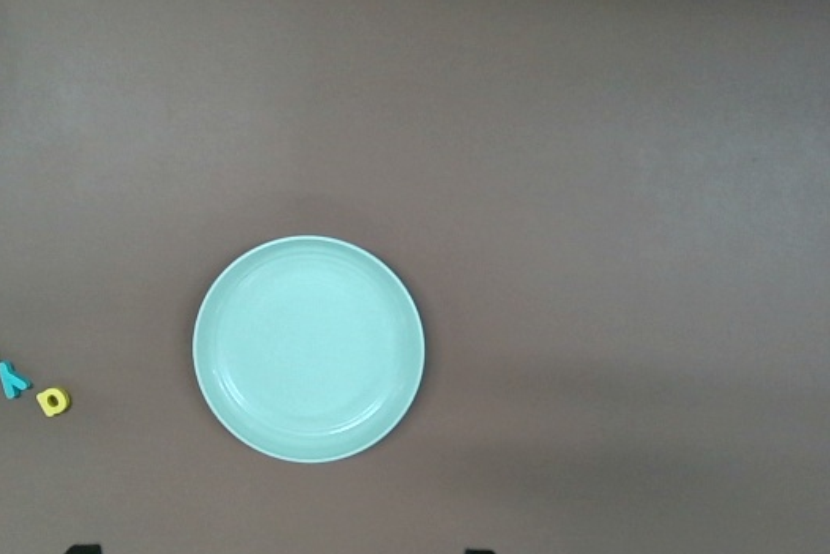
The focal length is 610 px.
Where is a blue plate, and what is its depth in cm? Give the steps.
Pixel: (310, 330)
Edges: (193, 349), (423, 349)
Apparent size = 423 - 193 = 230 px
Physical size ≈ 19.9 cm
Distance from the camera = focal length * physical size / apparent size = 610 * 19.9 / 230 = 52.8 cm
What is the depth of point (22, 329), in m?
0.561
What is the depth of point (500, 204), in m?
0.516
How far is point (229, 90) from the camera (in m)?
0.511
